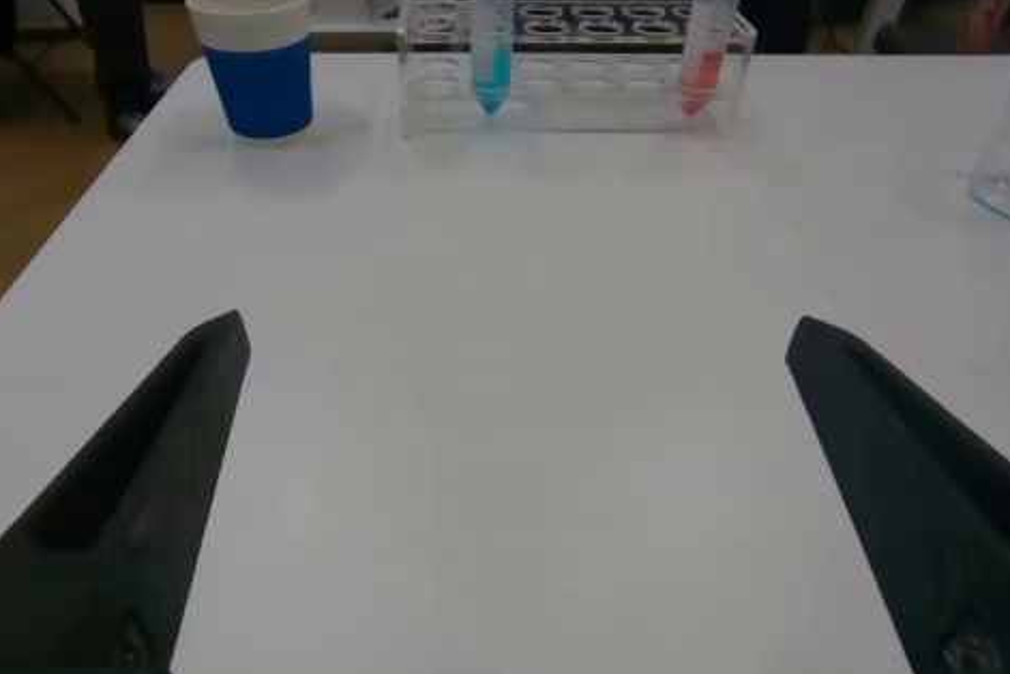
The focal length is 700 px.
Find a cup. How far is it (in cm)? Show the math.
Pixel: (249, 13)
Endpoints: (208, 62), (308, 60)
Apparent span = sqrt((308 - 208)^2 + (62 - 60)^2) = 100 px
Physical span: about 6.3 cm
Depth = focal length * physical span / apparent span = 700 * 6.3 / 100 = 44.1 cm
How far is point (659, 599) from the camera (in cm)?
23.6
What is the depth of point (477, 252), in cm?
38.8
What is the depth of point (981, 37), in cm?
128.7
